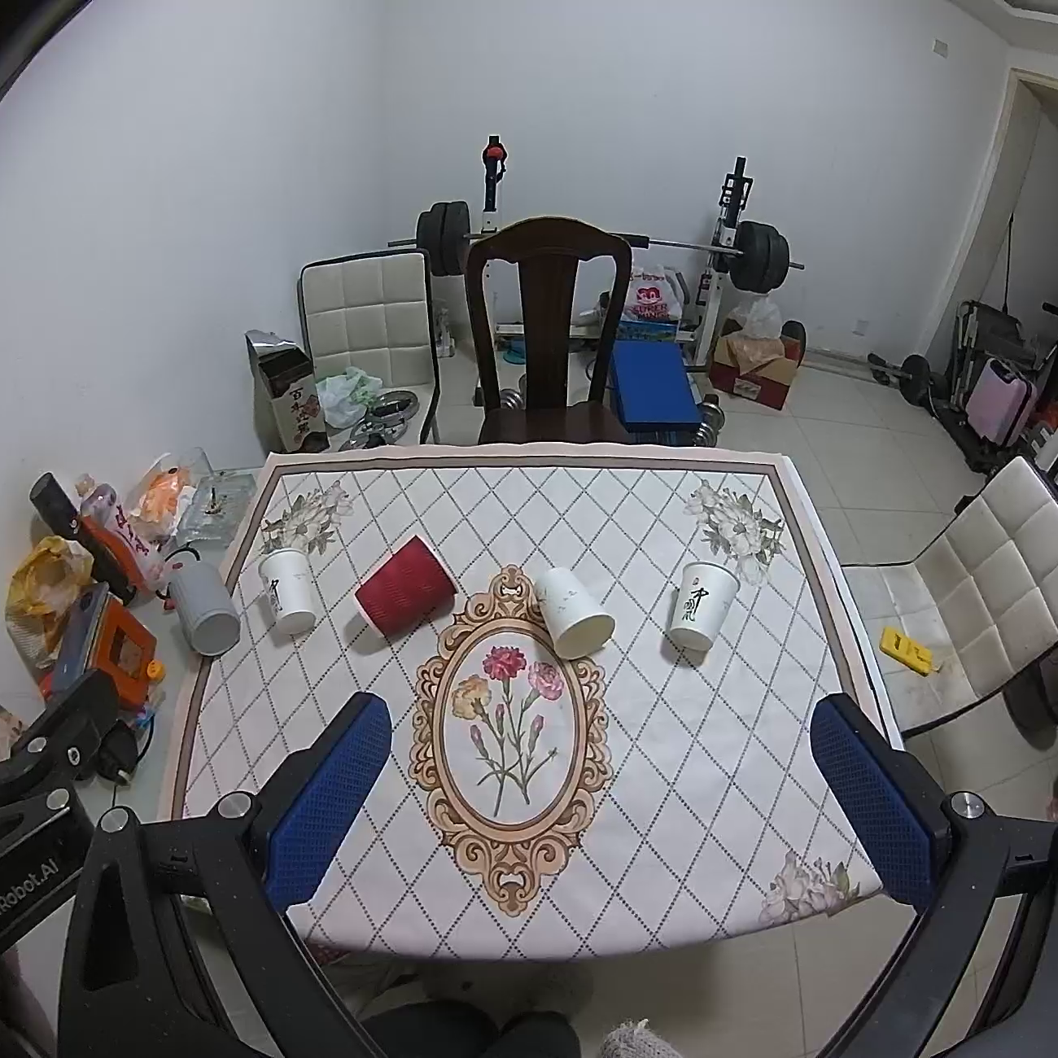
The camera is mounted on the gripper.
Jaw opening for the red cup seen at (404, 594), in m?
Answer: The red cup seen at (404, 594): about 0.073 m.
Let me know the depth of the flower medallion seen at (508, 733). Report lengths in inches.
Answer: 19.5 in or so.
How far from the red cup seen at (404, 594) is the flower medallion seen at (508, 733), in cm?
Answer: Looks like 18.8 cm.
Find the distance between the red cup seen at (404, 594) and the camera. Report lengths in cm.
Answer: The depth is 52.0 cm.
